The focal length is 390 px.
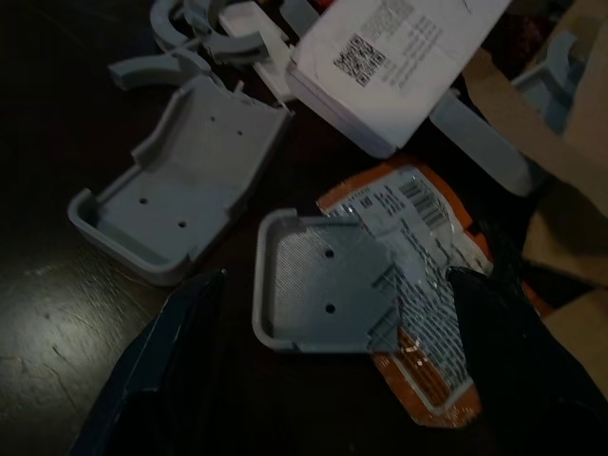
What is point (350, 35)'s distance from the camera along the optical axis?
0.15m

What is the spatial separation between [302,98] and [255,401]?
114mm

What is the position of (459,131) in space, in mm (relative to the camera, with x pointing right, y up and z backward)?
(57, 33, -142)

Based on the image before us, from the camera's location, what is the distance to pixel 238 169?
148 millimetres

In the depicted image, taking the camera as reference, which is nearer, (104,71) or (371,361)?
(371,361)

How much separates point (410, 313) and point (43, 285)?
122 mm

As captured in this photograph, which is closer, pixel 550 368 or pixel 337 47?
pixel 550 368

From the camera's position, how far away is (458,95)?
15.1cm

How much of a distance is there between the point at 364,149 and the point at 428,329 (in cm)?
7.5

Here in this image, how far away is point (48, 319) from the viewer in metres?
0.12

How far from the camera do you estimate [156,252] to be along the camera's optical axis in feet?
0.43

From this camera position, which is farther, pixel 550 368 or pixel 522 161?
pixel 522 161

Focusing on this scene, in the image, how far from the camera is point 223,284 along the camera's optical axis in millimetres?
104

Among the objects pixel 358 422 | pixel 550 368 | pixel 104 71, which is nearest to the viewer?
pixel 550 368

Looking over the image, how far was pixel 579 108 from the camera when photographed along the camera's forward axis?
0.14 metres

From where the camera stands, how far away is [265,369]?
12.0 cm

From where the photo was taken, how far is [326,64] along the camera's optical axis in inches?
5.85

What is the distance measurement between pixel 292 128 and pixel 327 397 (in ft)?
0.37

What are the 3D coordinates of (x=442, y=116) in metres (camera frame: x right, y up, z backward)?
(0.052, 0.040, -0.146)

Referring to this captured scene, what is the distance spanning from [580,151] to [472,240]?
4.7 centimetres

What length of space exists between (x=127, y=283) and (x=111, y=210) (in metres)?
0.03

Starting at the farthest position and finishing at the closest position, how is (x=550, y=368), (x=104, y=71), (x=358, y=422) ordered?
(x=104, y=71) > (x=358, y=422) > (x=550, y=368)

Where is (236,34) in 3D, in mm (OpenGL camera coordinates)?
(-36, 98, -201)
